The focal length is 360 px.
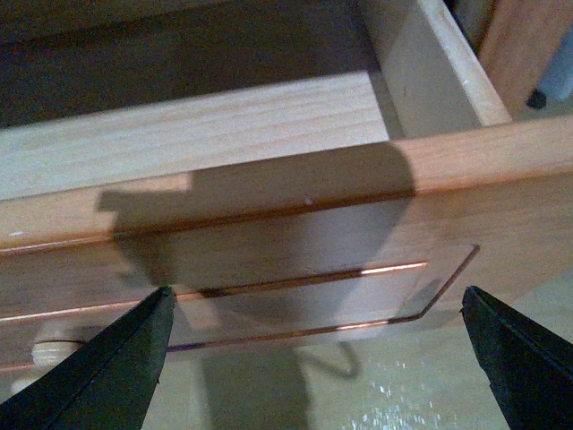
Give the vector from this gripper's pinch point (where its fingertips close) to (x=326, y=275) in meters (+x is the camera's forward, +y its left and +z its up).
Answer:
(0.007, -0.004, 0.006)

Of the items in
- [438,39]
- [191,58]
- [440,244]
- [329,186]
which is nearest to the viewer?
[329,186]

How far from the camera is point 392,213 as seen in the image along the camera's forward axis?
78mm

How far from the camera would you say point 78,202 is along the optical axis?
3.10 inches

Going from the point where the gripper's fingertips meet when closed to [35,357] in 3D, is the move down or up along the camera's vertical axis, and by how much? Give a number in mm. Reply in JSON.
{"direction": "down", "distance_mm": 29}

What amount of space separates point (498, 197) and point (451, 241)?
0.069ft

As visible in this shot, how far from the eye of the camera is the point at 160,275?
0.095 m

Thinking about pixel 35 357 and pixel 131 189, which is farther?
pixel 35 357

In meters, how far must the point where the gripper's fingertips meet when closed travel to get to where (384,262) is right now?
0.023

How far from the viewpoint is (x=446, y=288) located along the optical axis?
0.127m

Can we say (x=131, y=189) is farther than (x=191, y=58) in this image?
No

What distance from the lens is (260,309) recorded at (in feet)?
0.418

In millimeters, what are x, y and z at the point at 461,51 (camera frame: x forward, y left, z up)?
(124, -62, 59)

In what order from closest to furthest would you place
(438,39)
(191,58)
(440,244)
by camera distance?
(440,244)
(438,39)
(191,58)

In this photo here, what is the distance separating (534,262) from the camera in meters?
0.117

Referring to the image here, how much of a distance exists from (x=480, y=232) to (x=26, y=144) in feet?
0.891

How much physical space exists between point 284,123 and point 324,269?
0.139 m

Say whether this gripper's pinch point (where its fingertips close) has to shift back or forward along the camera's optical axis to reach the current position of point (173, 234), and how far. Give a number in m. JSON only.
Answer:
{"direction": "back", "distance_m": 0.024}

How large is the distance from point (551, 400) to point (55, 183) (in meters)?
0.253

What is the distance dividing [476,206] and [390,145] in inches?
0.97

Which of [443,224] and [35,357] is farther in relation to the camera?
[35,357]

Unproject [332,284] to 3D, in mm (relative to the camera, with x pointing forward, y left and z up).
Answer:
(111, -14, -20)

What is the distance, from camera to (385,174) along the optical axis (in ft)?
0.241

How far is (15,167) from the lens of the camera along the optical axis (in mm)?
228

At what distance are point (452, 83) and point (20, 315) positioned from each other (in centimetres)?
16.2

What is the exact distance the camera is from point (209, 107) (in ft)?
0.767

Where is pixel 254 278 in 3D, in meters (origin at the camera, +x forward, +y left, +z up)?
(0.103, 0.009, -0.017)
